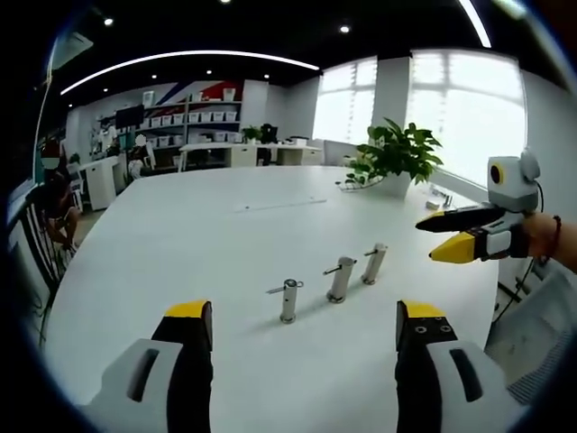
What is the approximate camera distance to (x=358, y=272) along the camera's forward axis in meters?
0.303

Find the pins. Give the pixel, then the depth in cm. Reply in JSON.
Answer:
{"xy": [340, 280], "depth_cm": 22.7}

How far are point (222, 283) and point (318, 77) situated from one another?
514.6 centimetres

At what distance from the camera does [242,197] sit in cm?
58.0

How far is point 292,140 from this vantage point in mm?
3831

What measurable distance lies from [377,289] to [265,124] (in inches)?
152.17

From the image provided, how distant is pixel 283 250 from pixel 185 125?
508.4cm

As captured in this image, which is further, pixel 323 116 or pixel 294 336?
pixel 323 116

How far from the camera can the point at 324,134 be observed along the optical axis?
402.2 cm

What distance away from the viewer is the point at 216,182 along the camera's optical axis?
0.704 meters

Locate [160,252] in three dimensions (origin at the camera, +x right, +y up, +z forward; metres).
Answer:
(-0.257, -0.059, 0.279)

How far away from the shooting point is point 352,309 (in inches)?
8.99

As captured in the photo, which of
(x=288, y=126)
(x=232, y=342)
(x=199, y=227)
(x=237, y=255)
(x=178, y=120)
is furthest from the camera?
(x=288, y=126)

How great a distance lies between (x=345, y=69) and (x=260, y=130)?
232.2cm

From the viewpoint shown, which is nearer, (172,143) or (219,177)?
(219,177)

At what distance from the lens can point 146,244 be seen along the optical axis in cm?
28.8

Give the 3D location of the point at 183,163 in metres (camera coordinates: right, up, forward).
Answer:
(-2.075, 1.000, 2.842)

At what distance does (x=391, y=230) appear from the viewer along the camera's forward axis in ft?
1.545
